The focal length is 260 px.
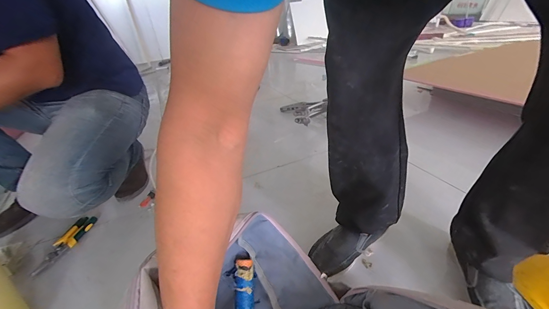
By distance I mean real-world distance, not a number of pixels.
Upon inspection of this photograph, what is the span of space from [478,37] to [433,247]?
6.177 ft

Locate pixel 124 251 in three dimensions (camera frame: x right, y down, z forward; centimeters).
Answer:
(-39.3, 25.4, 69.3)

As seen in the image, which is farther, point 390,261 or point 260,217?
point 390,261

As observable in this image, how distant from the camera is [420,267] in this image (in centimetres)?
61.8

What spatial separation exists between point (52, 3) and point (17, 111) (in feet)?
1.132

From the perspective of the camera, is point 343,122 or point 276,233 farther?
point 343,122

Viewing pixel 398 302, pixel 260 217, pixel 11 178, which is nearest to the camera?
pixel 398 302

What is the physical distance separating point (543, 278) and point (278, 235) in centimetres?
26.5

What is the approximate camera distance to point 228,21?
172 mm

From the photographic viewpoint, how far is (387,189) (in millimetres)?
501

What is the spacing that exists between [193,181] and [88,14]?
2.225ft

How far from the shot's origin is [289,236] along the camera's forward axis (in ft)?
1.237

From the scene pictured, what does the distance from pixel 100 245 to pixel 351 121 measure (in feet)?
2.327

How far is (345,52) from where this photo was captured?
359 mm

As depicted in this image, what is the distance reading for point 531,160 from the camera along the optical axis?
1.178 feet

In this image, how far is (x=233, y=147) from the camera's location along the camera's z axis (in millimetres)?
247

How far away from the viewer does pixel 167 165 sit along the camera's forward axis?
219mm

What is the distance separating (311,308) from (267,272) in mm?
76

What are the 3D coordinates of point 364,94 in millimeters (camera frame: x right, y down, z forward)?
(135, -89, 395)

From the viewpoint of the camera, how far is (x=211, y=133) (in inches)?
8.92

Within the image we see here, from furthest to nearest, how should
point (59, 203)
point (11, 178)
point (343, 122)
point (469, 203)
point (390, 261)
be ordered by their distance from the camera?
point (11, 178) > point (390, 261) > point (59, 203) > point (469, 203) > point (343, 122)

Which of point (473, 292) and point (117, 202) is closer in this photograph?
point (473, 292)

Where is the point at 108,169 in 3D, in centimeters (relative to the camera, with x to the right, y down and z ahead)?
(-38.5, 3.5, 61.4)
